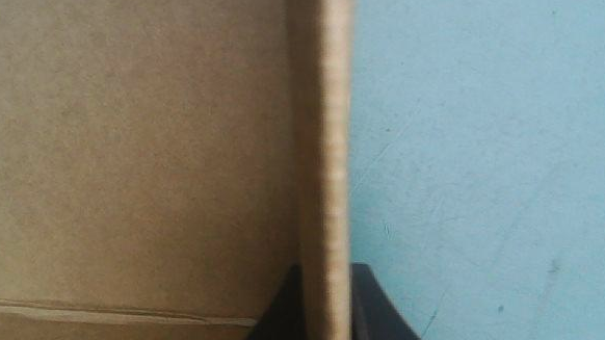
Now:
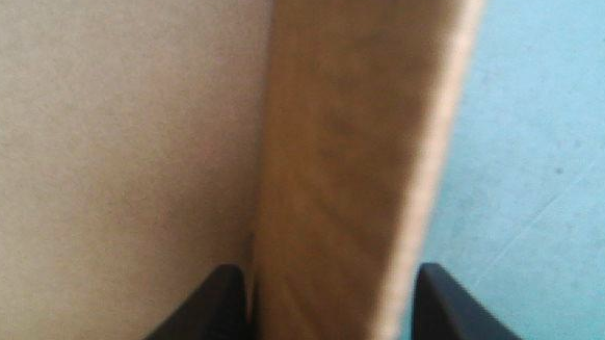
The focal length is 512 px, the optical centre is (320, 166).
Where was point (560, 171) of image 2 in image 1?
[395, 125]
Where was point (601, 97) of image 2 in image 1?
[410, 87]
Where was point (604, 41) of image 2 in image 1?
[408, 60]
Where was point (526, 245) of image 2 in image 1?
[382, 167]
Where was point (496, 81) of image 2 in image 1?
[356, 80]
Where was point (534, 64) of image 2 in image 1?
[374, 72]
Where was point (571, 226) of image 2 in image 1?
[405, 156]
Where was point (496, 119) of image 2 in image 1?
[358, 99]
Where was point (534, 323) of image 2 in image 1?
[392, 214]
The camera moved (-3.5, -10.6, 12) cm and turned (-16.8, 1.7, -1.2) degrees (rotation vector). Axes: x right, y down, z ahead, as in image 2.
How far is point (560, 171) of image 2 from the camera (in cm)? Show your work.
Match in image 1: (395, 125)
Lens distortion: small
Without the rotation = (395, 125) rotated by (16.8, -1.7, 1.2) degrees = (387, -32)
Disparity in y = -32 − 171 = -203 px
Pixels from centre = -32 − 166 = -198 px
Depth = (focal length × move down − pixels from centre × move ahead) / disparity = (512 × (-10.6) − (-198) × 12) / (-203) = (-5427.2 − (-2376)) / (-203) = -3051.2 / (-203) = 15.0 cm
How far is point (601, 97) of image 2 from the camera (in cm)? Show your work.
Match in image 1: (410, 87)
Lens distortion: small
Without the rotation = (410, 87) rotated by (16.8, -1.7, 1.2) degrees = (406, -76)
Disparity in x = 406 − 601 = -195 px
Pixels from centre = 406 − 320 = 86 px
Depth = (focal length × move right − pixels from centre × move ahead) / disparity = (512 × (-3.5) − 86 × 12) / (-195) = (-1792 − 1032) / (-195) = -2824 / (-195) = 14.5 cm
